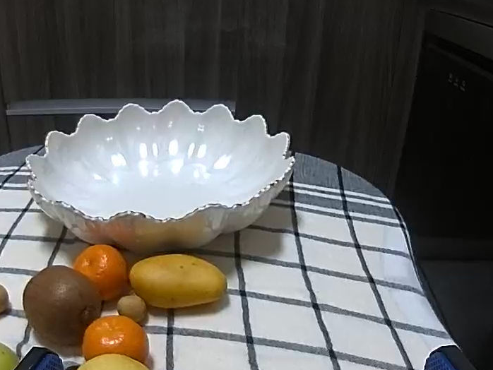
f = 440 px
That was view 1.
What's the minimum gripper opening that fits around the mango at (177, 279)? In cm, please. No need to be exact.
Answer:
4 cm
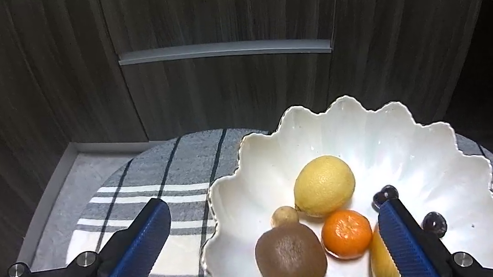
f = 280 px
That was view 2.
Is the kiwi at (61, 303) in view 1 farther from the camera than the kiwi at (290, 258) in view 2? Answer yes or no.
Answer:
yes
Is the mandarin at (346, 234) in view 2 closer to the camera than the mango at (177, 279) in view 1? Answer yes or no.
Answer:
yes
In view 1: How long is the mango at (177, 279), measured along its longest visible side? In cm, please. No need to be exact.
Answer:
8 cm
